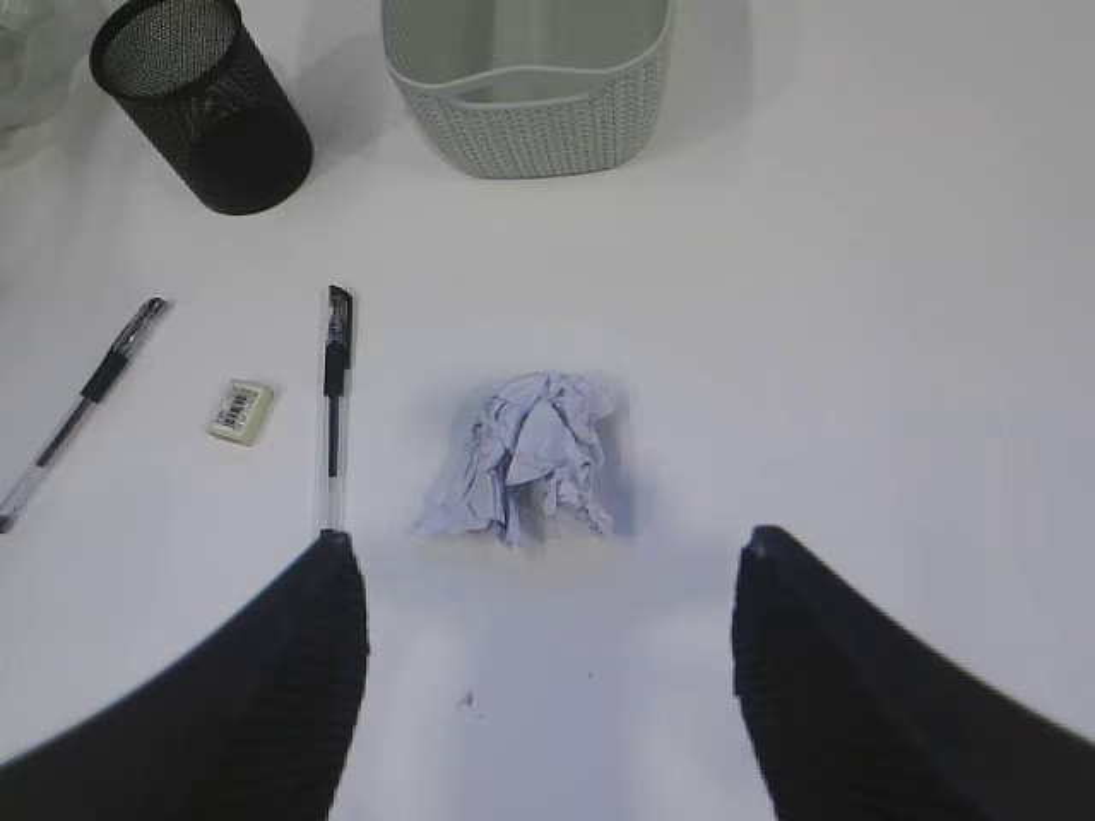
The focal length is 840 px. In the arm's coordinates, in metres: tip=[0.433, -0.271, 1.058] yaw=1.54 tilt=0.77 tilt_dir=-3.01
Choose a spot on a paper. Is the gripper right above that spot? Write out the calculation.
Paper: at (526, 454)
Going straight down, the gripper lands at: (628, 628)
Gap right in the picture ≈ -0.042 m
Gap up in the picture ≈ 0.077 m
Picture right, in the arm's axes = (cos(yaw), sin(yaw)) = (cos(1.54), sin(1.54)) = (0.031, 1.000)
Picture up, in the arm's axes = (-sin(yaw), cos(yaw)) = (-1.000, 0.031)
Move = gap right × picture right + gap up × picture up = -0.042 × (0.031, 1.000) + 0.077 × (-1.000, 0.031) = (-0.078, -0.040) m
Target = tip + move = (0.433, -0.271) + (-0.078, -0.040) = (0.355, -0.311) m
Length of the move = √((-0.078)² + (-0.040)²) = 0.088 m
Lined up (within 0.02 m)? 0.088 ≥ 0.02, so no
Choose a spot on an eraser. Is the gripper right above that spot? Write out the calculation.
Eraser: at (242, 413)
Going straight down, the gripper lands at: (628, 628)
Gap right in the picture ≈ -0.200 m
Gap up in the picture ≈ 0.115 m
Picture right, in the arm's axes = (cos(yaw), sin(yaw)) = (cos(1.54), sin(1.54)) = (0.031, 1.000)
Picture up, in the arm's axes = (-sin(yaw), cos(yaw)) = (-1.000, 0.031)
Move = gap right × picture right + gap up × picture up = -0.200 × (0.031, 1.000) + 0.115 × (-1.000, 0.031) = (-0.121, -0.196) m
Target = tip + move = (0.433, -0.271) + (-0.121, -0.196) = (0.312, -0.467) m
Length of the move = √((-0.121)² + (-0.196)²) = 0.230 m
Lined up (within 0.02 m)? 0.230 ≥ 0.02, so no
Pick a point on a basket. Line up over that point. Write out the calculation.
Basket: at (529, 86)
Going straight down, the gripper lands at: (628, 628)
Gap right in the picture ≈ -0.034 m
Gap up in the picture ≈ 0.253 m
Picture right, in the arm's axes = (cos(yaw), sin(yaw)) = (cos(1.54), sin(1.54)) = (0.031, 1.000)
Picture up, in the arm's axes = (-sin(yaw), cos(yaw)) = (-1.000, 0.031)
Move = gap right × picture right + gap up × picture up = -0.034 × (0.031, 1.000) + 0.253 × (-1.000, 0.031) = (-0.254, -0.026) m
Target = tip + move = (0.433, -0.271) + (-0.254, -0.026) = (0.179, -0.297) m
Length of the move = √((-0.254)² + (-0.026)²) = 0.255 m
Lined up before the move (within 0.02 m)? 0.255 ≥ 0.02, so no
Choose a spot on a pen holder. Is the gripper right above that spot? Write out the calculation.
Pen holder: at (204, 105)
Going straight down, the gripper lands at: (628, 628)
Gap right in the picture ≈ -0.205 m
Gap up in the picture ≈ 0.264 m
Picture right, in the arm's axes = (cos(yaw), sin(yaw)) = (cos(1.54), sin(1.54)) = (0.031, 1.000)
Picture up, in the arm's axes = (-sin(yaw), cos(yaw)) = (-1.000, 0.031)
Move = gap right × picture right + gap up × picture up = -0.205 × (0.031, 1.000) + 0.264 × (-1.000, 0.031) = (-0.270, -0.197) m
Target = tip + move = (0.433, -0.271) + (-0.270, -0.197) = (0.163, -0.468) m
Length of the move = √((-0.270)² + (-0.197)²) = 0.334 m
Lined up (within 0.02 m)? 0.334 ≥ 0.02, so no
